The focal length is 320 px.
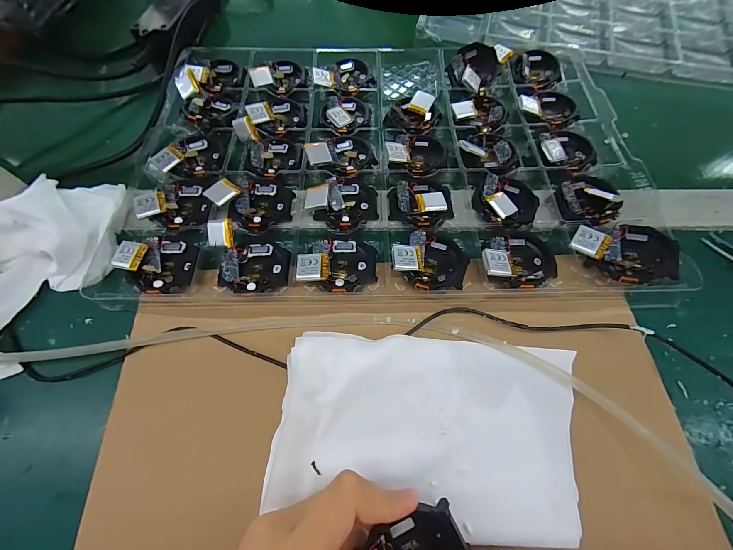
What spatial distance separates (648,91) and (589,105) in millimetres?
295

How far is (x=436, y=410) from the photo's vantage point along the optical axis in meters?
0.204

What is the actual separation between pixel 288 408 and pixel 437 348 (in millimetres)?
105

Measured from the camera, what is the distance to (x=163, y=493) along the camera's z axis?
195mm

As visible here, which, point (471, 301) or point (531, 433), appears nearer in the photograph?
point (531, 433)

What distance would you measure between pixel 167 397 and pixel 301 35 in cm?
59.6

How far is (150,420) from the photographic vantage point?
0.677 ft

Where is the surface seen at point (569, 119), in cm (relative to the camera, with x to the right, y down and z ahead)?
(19.8, -15.2, 30.8)

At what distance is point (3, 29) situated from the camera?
397 mm

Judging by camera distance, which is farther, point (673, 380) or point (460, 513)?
point (673, 380)

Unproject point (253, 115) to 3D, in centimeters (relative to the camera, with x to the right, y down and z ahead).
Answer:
(-11.2, -15.8, 31.3)

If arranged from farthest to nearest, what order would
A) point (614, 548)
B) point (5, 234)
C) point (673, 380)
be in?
point (5, 234), point (673, 380), point (614, 548)

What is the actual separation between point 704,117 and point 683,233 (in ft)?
1.128

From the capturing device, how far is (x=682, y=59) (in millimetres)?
361

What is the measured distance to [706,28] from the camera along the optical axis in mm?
400

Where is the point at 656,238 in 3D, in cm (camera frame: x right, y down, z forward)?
(21.5, -2.7, 23.4)

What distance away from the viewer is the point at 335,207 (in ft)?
0.897

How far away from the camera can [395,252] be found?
0.236 metres

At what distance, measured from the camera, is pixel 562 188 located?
0.878 feet

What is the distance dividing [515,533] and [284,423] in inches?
5.64

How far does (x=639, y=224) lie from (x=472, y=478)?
231 millimetres

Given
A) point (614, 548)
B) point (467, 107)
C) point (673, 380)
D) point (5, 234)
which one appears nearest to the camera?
point (614, 548)

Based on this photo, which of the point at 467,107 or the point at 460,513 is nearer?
the point at 460,513
